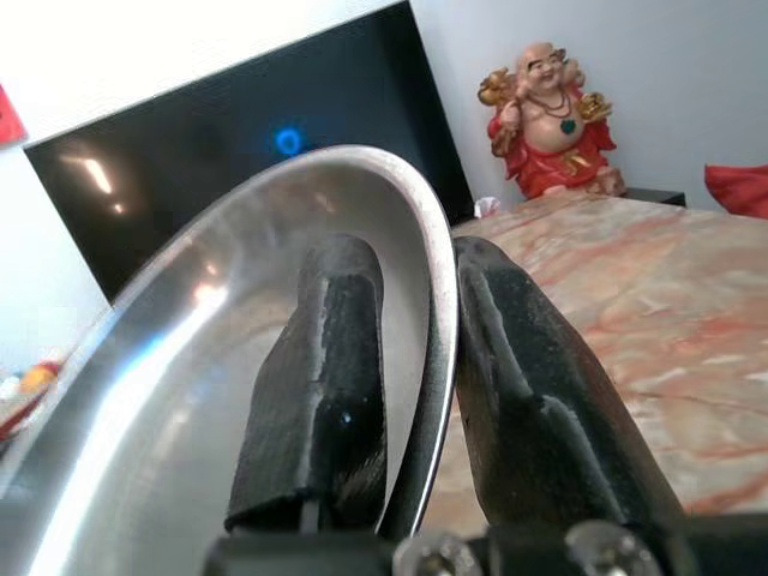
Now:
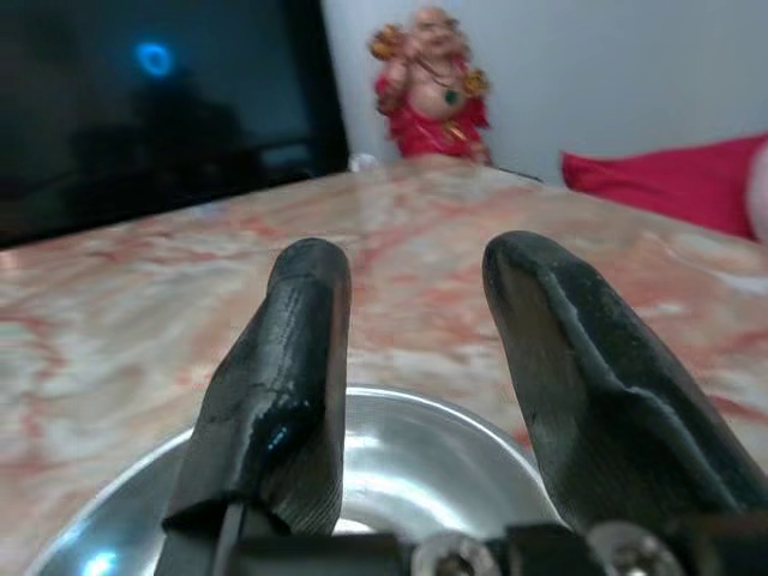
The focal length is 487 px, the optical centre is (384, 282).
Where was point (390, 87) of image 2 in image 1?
[503, 129]
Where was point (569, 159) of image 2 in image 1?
[713, 171]
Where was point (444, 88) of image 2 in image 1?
[559, 119]
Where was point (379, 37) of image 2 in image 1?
[486, 85]
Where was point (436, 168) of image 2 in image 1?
[562, 206]
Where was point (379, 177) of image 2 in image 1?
[505, 221]
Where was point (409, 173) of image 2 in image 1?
[535, 214]
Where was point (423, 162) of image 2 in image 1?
[547, 199]
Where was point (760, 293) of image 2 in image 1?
out of view
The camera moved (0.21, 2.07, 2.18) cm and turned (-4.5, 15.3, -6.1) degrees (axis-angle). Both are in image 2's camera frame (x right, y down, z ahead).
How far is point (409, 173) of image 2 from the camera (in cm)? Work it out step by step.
In image 1: (535, 214)
Lens distortion: small
Without the rotation = (535, 214) rotated by (4.5, -15.3, 6.1) degrees = (410, 188)
Shift in y = 188 - 173 = 15 px
Pixels from centre = 188 - 282 = -94 px
Depth = (focal length * move down - pixels from centre * move ahead) / shift = (487 * 2.07 - (-94) * 2.18) / 15 = (1008.09 - (-204.92)) / 15 = 1213.01 / 15 = 80.9 cm
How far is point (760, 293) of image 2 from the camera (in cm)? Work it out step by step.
In image 1: out of view, so can't triangulate
Estimated depth ~ 31.1 cm
